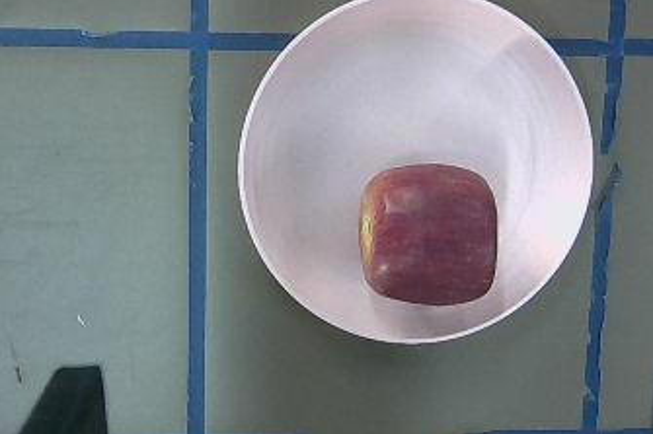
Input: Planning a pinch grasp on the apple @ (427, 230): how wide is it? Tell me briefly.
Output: To fit around the apple @ (427, 230), the fingers should spread 6.9 centimetres.
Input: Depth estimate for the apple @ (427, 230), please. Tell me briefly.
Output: Looking through the camera, the apple @ (427, 230) is about 44.7 centimetres away.
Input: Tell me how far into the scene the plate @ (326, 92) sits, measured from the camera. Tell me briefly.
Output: The z-distance from the camera to the plate @ (326, 92) is 50.6 centimetres.
